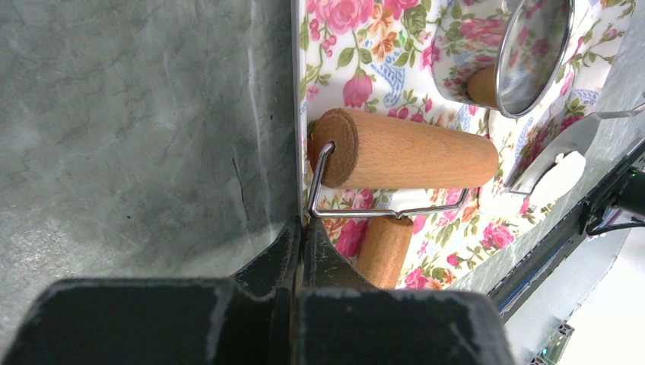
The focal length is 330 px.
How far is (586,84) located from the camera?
265 millimetres

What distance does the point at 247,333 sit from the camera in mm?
44

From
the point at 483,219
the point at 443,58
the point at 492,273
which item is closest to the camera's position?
the point at 443,58

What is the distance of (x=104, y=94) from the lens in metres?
0.097

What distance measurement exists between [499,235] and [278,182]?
0.232m

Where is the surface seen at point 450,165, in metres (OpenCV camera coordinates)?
(0.058, -0.009, 0.147)

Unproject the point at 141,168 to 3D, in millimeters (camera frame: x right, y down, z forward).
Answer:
(-61, -5, 111)

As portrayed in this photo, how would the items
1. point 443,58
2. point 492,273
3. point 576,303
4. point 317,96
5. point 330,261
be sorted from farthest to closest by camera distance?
point 576,303 > point 492,273 > point 443,58 > point 317,96 > point 330,261

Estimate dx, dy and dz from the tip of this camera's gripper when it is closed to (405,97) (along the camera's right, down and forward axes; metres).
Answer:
(0.046, -0.059, 0.007)

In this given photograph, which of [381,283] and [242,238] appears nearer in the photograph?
[242,238]

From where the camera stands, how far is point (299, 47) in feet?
0.372

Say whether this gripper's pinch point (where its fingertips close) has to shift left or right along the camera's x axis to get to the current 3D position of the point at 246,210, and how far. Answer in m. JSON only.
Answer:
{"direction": "left", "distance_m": 0.026}

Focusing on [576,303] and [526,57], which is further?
[576,303]

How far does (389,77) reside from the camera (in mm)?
146

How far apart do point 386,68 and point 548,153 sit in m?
0.205

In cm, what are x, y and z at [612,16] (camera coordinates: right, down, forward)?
(21.8, -12.6, 24.4)

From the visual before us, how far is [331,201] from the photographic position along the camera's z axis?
6.18 inches

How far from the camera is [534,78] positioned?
6.29 inches

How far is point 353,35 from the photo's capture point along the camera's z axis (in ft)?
0.420

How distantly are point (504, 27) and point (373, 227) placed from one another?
0.105 metres

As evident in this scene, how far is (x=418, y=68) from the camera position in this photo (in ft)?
0.504

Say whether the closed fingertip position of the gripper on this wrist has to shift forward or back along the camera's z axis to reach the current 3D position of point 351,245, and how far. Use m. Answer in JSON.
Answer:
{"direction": "forward", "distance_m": 0.029}

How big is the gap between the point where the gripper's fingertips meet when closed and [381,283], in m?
0.055

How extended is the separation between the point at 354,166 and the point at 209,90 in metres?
0.057

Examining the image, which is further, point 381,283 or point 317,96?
point 381,283
